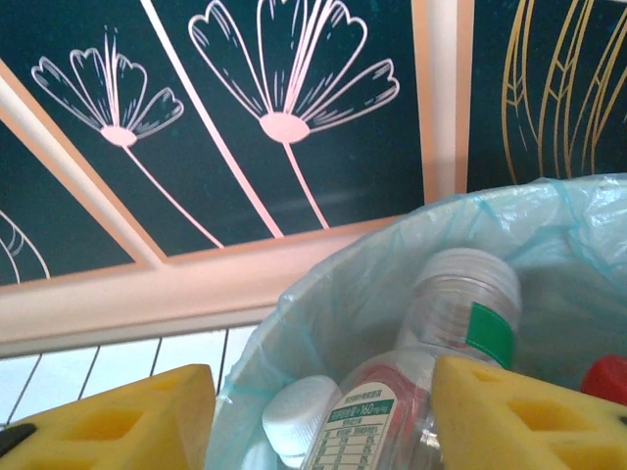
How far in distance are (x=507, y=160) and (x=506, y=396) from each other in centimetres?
34.8

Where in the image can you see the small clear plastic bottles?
(391, 393)

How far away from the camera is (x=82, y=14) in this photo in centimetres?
27.2

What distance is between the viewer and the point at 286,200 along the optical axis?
403 millimetres

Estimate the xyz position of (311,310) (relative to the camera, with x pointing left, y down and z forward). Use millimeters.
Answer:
(1, 29, 159)

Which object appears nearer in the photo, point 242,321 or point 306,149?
point 306,149

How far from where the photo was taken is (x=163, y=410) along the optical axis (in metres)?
0.068

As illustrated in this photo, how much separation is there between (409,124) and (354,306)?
21.8 cm

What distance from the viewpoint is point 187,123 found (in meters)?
0.337

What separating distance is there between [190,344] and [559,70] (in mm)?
499

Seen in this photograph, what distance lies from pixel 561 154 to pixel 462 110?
0.380ft

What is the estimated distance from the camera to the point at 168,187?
0.390 meters

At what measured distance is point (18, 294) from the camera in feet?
1.738

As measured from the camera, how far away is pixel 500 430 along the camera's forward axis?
0.201 feet

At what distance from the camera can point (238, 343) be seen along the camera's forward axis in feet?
1.634

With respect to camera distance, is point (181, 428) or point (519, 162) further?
point (519, 162)

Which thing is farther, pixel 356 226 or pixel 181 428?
pixel 356 226

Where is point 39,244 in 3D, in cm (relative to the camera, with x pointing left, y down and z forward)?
(32.4, 0.6, 45.4)
